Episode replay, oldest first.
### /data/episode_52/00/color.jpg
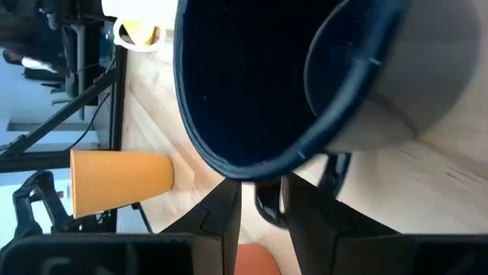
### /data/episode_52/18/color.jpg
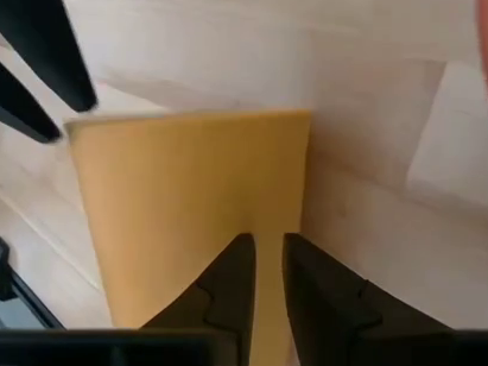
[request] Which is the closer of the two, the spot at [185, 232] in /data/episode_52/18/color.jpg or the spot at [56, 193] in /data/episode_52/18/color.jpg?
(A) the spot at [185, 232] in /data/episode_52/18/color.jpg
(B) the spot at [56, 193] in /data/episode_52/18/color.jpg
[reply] (A)
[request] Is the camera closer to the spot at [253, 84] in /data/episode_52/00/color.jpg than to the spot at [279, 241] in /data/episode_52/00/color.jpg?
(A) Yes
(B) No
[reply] (A)
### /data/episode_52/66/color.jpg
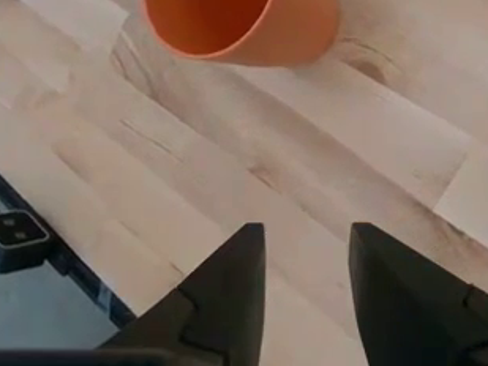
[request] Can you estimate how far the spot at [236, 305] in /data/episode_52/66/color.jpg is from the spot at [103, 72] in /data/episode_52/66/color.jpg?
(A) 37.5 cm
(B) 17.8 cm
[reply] (A)
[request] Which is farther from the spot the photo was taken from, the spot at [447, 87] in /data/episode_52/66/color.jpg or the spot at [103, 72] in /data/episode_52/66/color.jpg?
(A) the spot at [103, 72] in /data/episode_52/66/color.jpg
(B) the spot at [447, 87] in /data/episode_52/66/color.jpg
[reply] (A)
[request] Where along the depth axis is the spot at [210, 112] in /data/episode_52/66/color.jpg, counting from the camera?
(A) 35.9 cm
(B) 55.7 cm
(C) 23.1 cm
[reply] (A)
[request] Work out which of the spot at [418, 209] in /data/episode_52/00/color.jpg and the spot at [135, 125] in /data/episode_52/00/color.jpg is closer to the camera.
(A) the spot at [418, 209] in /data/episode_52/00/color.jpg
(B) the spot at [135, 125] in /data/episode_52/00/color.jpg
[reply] (A)
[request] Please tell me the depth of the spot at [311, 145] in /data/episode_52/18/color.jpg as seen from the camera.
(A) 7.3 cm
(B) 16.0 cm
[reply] (B)
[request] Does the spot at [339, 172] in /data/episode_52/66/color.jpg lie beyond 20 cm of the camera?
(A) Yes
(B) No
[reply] (A)
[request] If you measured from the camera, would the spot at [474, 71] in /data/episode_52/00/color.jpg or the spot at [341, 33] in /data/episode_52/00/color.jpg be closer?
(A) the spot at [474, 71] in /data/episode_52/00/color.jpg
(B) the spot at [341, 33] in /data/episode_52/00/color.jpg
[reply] (A)
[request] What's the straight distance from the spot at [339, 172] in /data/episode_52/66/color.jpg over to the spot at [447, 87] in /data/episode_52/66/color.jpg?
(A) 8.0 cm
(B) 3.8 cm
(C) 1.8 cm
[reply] (A)
